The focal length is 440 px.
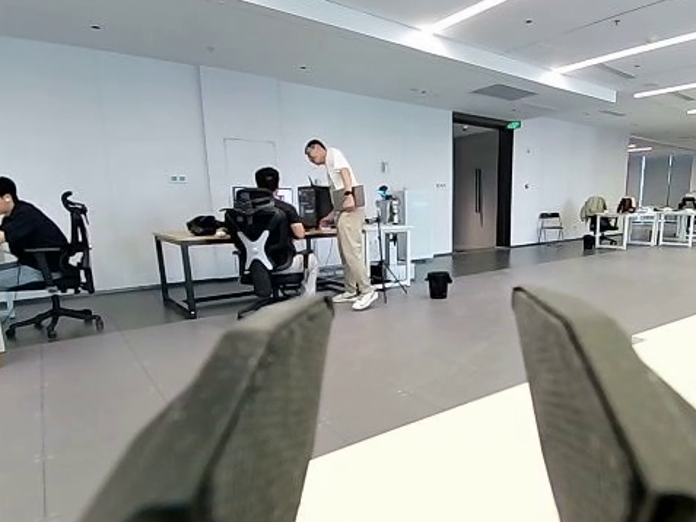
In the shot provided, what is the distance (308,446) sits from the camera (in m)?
0.08

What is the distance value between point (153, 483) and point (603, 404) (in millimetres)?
59

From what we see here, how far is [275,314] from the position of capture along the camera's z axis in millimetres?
81

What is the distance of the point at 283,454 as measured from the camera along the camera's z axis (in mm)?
73

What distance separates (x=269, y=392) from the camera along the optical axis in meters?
0.07

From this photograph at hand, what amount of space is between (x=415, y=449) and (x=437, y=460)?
2.9 centimetres

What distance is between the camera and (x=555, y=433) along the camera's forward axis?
0.07 metres

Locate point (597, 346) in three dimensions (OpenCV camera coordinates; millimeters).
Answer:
(37, 13, 62)

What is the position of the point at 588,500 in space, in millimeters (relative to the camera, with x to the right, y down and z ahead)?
(34, 34, 58)

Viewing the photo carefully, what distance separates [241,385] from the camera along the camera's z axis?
6.6 cm

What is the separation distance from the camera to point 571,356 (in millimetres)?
63

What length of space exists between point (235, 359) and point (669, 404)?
0.06 m

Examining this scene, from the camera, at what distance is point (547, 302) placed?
73 mm

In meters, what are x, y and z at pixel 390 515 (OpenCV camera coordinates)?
(0.036, 0.221, 0.370)

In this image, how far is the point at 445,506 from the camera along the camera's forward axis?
0.37 meters
